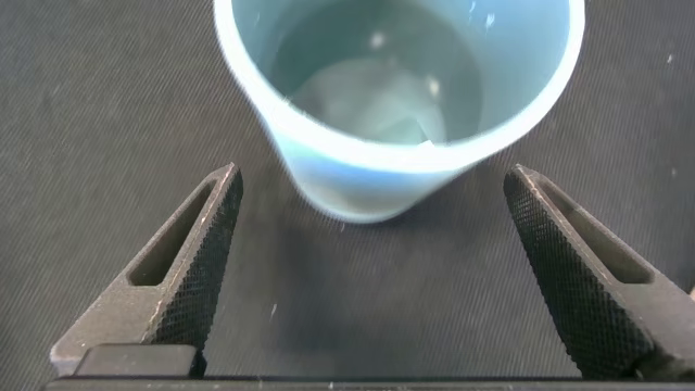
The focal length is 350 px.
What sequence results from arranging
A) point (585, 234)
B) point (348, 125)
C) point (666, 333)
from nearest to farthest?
1. point (666, 333)
2. point (585, 234)
3. point (348, 125)

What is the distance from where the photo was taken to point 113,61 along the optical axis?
6.47 inches

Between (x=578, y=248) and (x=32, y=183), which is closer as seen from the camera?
(x=578, y=248)

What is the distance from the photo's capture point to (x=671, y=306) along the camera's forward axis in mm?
74

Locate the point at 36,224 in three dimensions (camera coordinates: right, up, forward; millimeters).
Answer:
(-135, -13, 154)

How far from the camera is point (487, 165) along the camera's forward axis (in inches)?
6.37

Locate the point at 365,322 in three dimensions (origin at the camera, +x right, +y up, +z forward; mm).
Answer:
(10, -54, 148)

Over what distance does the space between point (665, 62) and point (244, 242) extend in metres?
0.224

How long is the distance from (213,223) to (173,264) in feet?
0.055

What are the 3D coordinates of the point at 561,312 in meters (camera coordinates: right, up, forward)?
(0.059, -0.031, 0.093)

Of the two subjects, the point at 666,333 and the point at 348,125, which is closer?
the point at 666,333

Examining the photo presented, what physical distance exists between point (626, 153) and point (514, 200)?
0.300 ft

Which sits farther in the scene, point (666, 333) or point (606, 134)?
point (606, 134)

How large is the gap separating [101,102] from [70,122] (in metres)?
0.016

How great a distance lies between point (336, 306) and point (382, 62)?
0.107 meters

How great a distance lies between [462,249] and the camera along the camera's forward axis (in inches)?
6.10

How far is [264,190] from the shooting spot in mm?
158

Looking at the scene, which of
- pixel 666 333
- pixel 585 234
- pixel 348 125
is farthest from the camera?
pixel 348 125

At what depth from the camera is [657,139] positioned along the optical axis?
6.56 inches

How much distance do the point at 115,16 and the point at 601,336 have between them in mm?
225

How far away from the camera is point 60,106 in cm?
15.8

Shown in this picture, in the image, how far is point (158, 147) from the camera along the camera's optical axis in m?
0.158

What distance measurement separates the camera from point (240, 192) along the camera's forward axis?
5.06 inches
